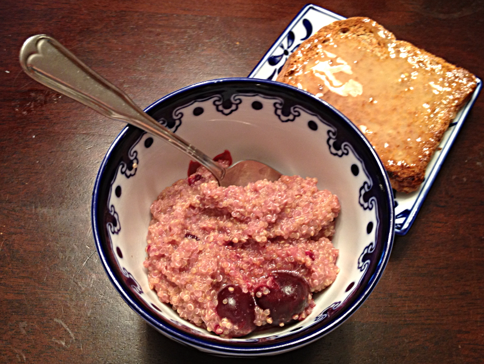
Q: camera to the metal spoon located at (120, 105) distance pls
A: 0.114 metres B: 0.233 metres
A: B
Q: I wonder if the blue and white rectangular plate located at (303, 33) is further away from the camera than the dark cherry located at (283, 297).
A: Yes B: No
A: A
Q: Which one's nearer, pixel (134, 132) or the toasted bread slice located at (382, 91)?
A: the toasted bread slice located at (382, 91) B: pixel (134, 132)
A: B
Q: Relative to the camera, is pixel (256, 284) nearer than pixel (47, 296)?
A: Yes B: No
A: A
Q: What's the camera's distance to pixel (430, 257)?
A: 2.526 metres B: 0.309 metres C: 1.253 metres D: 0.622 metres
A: B
